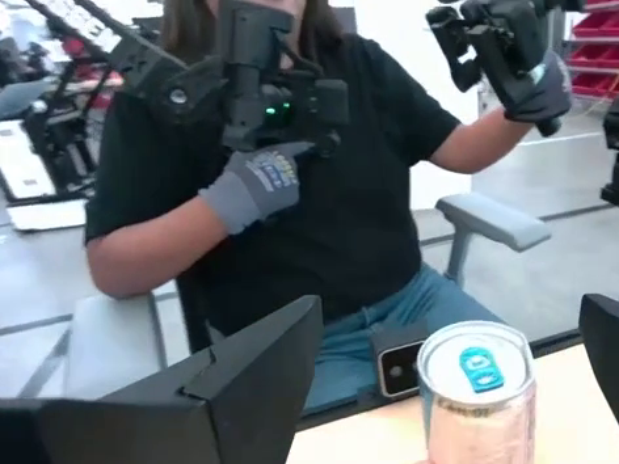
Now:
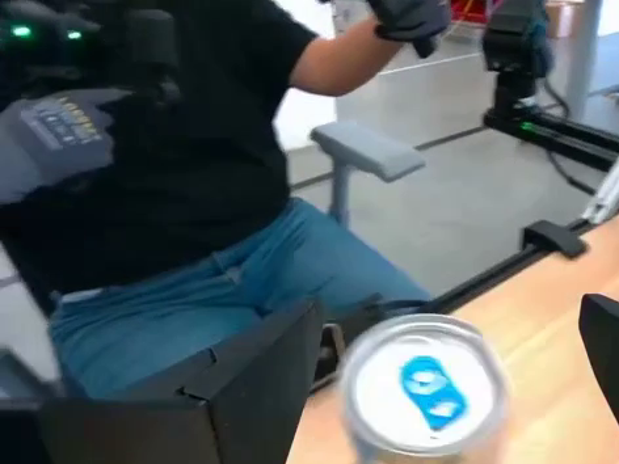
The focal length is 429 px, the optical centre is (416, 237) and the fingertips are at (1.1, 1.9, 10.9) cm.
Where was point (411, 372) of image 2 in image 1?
[468, 356]
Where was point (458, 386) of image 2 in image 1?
[499, 369]
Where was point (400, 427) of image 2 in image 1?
[453, 387]
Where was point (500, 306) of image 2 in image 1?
[582, 358]
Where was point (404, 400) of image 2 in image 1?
[460, 372]
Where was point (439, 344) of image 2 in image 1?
[493, 342]
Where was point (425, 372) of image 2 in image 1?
[479, 357]
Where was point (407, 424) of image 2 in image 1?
[458, 385]
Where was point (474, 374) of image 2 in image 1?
[514, 366]
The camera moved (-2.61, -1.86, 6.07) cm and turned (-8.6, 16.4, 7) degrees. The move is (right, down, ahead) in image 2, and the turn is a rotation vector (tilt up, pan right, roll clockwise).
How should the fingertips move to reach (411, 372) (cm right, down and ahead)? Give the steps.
In image 1: (468, 356)
Lens distortion: small
Without the rotation = (468, 356) rotated by (8.6, -16.4, -7) degrees = (355, 289)
Shift in y = 289 - 372 = -83 px
Pixels from centre = 289 - 237 = 52 px
Depth = (focal length * move down - pixels from centre * move ahead) / shift = (429 * (-1.86) - 52 * 6.07) / (-83) = (-797.94 - 315.64) / (-83) = -1113.58 / (-83) = 13.4 cm
Right of the camera = (x - centre x) * depth / focal length = (411 - 416) * 13.4 / 429 = -0.2 cm
Down from the camera = (y - centre y) * depth / focal length = (372 - 237) * 13.4 / 429 = 4.2 cm
From the fingertips = (right, down, depth) - fingertips = (-0.2, 4.2, 13.4) - (1.1, 1.9, 10.9) = (-1.3, 2.3, 2.5) cm
Is that point where the fingertips would close? no
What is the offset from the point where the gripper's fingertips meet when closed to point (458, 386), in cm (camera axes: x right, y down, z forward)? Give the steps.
In image 1: (499, 369)
Lens distortion: small
Without the rotation = (499, 369) rotated by (8.6, -16.4, -7) degrees = (385, 296)
Shift in y = 296 - 386 = -90 px
Pixels from centre = 296 - 237 = 59 px
Depth = (focal length * move down - pixels from centre * move ahead) / shift = (429 * (-1.86) - 59 * 6.07) / (-90) = (-797.94 - 358.13) / (-90) = -1156.07 / (-90) = 12.8 cm
Right of the camera = (x - centre x) * depth / focal length = (458 - 416) * 12.8 / 429 = 1.3 cm
Down from the camera = (y - centre y) * depth / focal length = (386 - 237) * 12.8 / 429 = 4.4 cm
From the fingertips = (right, down, depth) - fingertips = (1.3, 4.4, 12.8) - (1.1, 1.9, 10.9) = (0.2, 2.5, 1.9) cm
Is that point where the fingertips would close? no
